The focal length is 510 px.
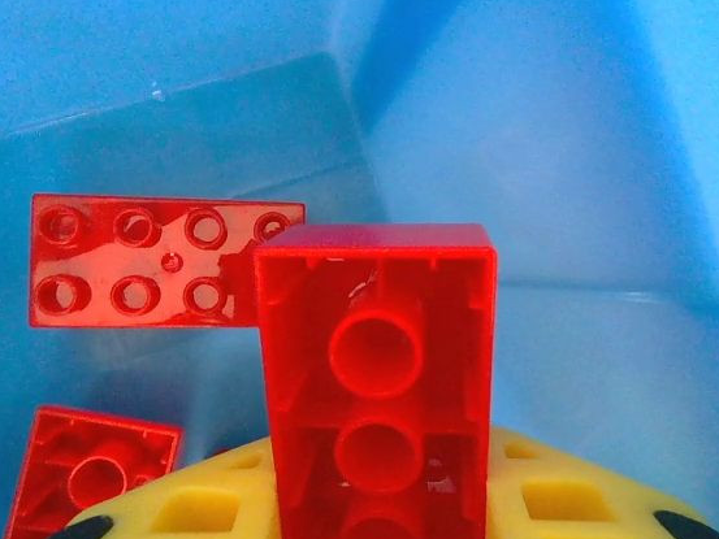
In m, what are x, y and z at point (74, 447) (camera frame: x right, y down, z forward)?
(-0.070, 0.044, 0.126)

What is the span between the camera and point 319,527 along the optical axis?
71 millimetres

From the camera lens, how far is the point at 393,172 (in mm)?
140

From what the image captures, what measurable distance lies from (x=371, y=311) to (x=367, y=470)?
0.075ft

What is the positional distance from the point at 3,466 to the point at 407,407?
0.411 feet

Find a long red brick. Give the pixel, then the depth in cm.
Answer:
[152, 263], 12.5 cm

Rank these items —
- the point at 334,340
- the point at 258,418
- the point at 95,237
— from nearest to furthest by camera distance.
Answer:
the point at 334,340 < the point at 95,237 < the point at 258,418

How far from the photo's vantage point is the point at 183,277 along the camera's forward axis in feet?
0.42

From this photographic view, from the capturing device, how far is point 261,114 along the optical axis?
14.4cm

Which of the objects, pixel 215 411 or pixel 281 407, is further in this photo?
pixel 215 411

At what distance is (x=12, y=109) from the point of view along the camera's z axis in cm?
12.7

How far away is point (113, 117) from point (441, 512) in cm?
12.8

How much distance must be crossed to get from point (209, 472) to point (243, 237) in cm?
6.5

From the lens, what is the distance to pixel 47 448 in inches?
4.88

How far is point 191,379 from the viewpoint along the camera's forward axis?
5.59 inches

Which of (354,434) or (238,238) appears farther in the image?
(238,238)

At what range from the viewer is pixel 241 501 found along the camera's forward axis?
2.73 inches

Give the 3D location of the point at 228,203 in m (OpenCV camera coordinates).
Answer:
(-0.033, -0.017, 0.128)
